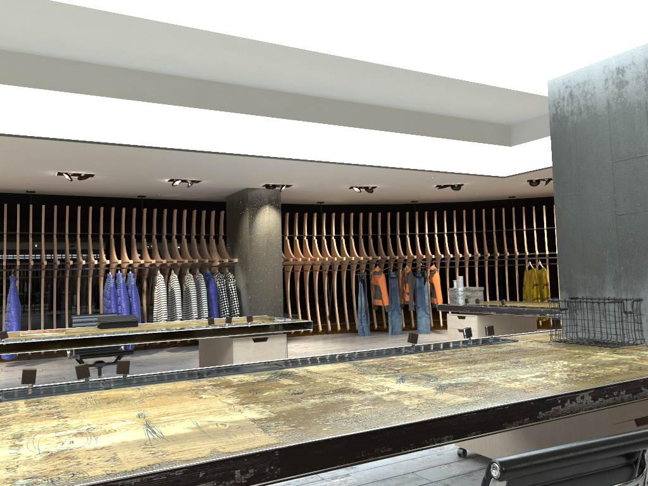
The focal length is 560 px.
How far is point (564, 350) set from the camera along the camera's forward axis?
10.4ft

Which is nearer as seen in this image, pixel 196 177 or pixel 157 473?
pixel 157 473

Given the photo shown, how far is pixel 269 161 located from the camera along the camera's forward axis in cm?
761

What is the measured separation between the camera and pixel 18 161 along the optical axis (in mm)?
7163

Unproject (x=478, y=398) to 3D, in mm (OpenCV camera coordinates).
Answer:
(562, 602, 2039)

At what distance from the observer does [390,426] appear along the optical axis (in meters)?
1.68

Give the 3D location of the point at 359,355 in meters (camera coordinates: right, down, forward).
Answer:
(0.20, 0.68, 3.15)

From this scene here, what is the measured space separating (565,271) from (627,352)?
0.87 m

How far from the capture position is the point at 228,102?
450 centimetres

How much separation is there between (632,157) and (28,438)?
3.44 meters

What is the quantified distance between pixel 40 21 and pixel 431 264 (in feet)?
77.7

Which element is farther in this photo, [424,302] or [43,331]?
[424,302]

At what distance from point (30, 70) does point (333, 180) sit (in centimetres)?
592

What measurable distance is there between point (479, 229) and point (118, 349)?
18572mm

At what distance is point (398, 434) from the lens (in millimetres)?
1692

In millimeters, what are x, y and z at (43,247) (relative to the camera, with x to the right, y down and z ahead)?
(-4640, 227, 9277)

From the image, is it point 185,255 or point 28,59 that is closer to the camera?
point 28,59

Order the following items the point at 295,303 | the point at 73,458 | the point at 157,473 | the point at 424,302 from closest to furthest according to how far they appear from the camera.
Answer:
the point at 157,473 < the point at 73,458 < the point at 424,302 < the point at 295,303

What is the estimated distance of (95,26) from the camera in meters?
3.44

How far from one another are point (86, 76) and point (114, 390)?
99.5 inches

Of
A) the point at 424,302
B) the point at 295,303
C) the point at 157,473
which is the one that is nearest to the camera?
the point at 157,473

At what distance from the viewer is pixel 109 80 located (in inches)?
160

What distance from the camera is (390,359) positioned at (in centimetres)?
305
